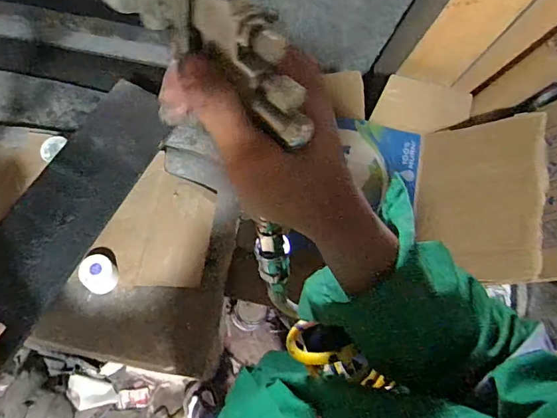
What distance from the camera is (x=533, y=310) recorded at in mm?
1270

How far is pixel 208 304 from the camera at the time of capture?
0.90 metres

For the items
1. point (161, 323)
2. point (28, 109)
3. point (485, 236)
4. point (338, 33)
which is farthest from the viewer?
point (338, 33)

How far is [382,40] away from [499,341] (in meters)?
1.16

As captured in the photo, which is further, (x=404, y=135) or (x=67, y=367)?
(x=404, y=135)

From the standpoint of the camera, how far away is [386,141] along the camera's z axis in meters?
1.09

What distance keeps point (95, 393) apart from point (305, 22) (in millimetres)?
1117

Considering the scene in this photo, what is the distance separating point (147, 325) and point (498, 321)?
0.68 metres

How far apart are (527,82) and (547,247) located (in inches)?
16.56

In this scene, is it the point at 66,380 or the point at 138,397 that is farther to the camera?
the point at 138,397

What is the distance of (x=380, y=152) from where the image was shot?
3.573 ft

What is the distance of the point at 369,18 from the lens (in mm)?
1252

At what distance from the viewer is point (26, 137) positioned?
0.94 m

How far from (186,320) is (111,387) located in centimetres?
30.0

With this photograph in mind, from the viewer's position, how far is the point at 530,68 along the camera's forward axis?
40.31 inches

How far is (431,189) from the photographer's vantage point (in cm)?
106.3

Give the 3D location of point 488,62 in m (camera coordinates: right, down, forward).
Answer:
(0.475, -0.338, 1.044)

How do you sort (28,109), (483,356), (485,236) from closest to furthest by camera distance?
(483,356)
(485,236)
(28,109)

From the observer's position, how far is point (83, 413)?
97.1 centimetres

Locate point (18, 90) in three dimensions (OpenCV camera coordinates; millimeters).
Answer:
(-693, -314, 1086)

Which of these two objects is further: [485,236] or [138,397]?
[138,397]

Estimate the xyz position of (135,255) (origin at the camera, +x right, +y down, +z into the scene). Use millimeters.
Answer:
(-295, 94, 873)

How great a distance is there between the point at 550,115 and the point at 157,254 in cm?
80.7
